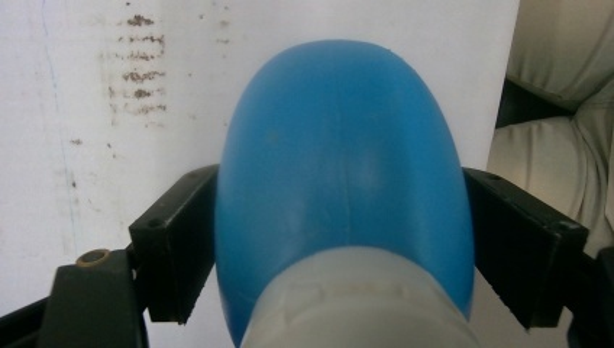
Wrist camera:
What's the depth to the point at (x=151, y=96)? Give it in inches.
In this image, the depth of the point at (x=151, y=96) is roughly 8.2 inches.
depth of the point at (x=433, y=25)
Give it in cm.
From where the picture was taken, the point at (x=433, y=25) is about 19.4 centimeters away.
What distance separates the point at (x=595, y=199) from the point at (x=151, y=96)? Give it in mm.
The point at (x=151, y=96) lies at a distance from the point at (x=595, y=199) of about 423 millimeters.
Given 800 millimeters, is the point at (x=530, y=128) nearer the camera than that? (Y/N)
Y.
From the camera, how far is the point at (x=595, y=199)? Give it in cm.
The camera is separated from the point at (x=595, y=199) by 31.9 centimeters.
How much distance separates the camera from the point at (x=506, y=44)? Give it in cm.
The z-distance from the camera to the point at (x=506, y=44) is 19.5 centimeters.
